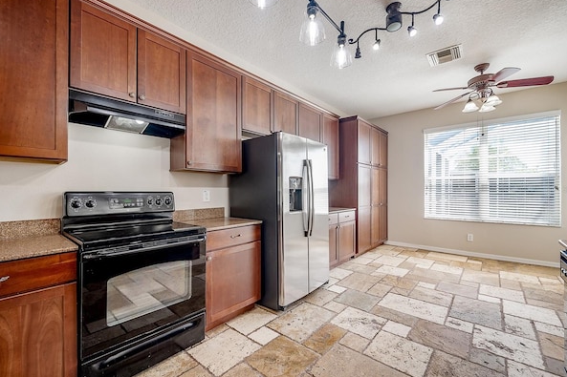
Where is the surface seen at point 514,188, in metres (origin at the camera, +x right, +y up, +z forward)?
(3.80, 0.00, 4.07)

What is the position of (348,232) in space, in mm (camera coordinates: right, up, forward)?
(1065, -713, 4105)

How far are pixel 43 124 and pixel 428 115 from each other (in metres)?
5.49

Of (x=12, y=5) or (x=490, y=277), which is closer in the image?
(x=12, y=5)

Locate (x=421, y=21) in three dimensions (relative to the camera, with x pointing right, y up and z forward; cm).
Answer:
(129, 156, 234)

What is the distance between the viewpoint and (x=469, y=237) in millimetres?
4457

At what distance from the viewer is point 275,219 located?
251 centimetres

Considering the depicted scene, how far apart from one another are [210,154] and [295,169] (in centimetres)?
86

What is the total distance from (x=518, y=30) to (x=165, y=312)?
13.3 ft

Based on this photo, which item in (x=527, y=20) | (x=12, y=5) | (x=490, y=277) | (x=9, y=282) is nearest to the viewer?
(x=9, y=282)

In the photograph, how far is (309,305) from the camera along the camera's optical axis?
265cm

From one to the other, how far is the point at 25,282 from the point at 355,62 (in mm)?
3452

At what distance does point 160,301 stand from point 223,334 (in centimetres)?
64

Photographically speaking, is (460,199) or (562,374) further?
(460,199)

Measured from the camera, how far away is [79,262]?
1481 mm

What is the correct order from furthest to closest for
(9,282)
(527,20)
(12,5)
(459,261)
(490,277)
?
(459,261) > (490,277) > (527,20) > (12,5) > (9,282)

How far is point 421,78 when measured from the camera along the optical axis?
11.6 ft

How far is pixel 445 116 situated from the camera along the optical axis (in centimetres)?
468

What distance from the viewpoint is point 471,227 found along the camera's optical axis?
14.6 feet

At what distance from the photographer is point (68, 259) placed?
4.81 ft

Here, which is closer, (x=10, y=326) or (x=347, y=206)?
(x=10, y=326)

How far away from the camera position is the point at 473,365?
1728 millimetres

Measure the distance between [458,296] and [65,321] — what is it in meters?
3.51
